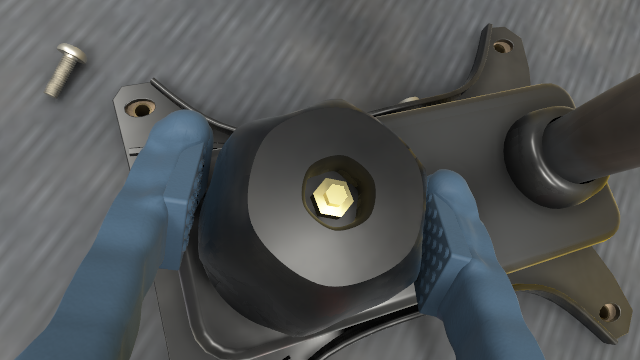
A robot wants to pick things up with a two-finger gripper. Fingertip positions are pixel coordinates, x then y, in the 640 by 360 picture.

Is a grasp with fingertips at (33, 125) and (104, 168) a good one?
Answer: No

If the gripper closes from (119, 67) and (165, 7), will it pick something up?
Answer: No

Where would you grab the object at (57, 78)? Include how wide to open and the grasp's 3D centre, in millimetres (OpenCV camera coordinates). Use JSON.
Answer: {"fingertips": [[30, 51], [97, 94]], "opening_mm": 35, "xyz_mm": [-115, -48, 192]}

